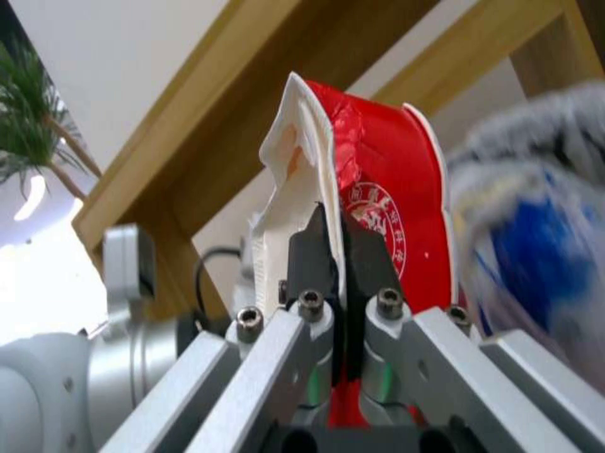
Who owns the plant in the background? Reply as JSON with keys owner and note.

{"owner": null, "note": "can't tell from the photo"}

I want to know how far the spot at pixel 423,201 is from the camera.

About 15.2 centimetres

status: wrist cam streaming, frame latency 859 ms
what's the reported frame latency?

859 ms

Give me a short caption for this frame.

Gripper pinching a crumpled red paper cup

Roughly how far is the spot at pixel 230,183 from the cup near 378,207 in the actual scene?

About 105.8 centimetres

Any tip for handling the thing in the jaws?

Grip lightly, it's already crushed

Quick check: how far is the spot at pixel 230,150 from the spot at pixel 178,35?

About 52.6 centimetres

